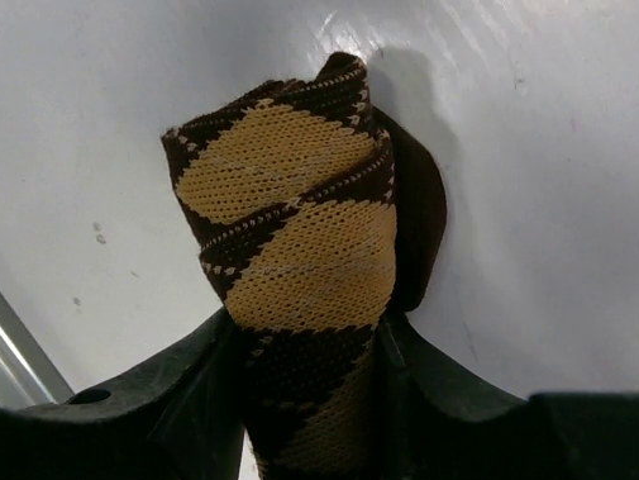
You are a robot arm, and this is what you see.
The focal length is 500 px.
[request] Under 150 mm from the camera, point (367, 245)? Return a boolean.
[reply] True
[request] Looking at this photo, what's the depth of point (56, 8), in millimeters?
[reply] 169 mm.
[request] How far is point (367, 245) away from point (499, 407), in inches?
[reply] 2.0 in.
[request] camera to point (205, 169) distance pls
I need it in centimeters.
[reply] 10.7 cm.
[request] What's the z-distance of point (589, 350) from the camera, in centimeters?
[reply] 13.2 cm.
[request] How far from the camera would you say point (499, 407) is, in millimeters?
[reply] 65 mm.
